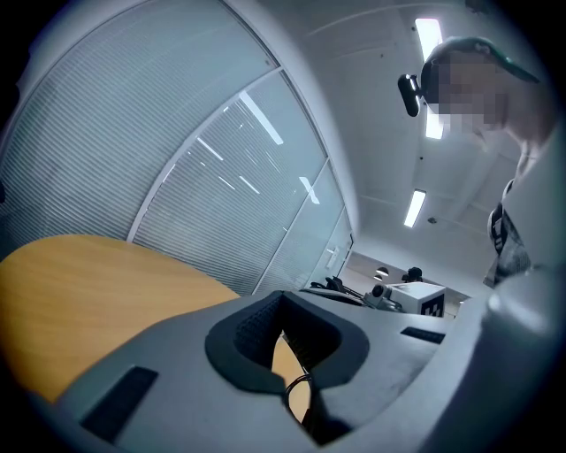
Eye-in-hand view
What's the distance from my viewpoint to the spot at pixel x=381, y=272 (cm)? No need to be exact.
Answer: Roughly 390 centimeters.
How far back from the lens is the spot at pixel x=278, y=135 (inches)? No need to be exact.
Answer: Approximately 38 inches.
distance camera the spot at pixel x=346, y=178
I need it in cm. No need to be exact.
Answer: Close to 203 centimeters.
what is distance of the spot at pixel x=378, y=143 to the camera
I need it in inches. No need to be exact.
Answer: Depth: 71 inches.
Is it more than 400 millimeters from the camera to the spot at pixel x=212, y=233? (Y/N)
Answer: Y
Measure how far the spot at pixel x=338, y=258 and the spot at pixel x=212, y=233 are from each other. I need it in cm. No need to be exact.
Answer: The distance is about 282 centimeters.
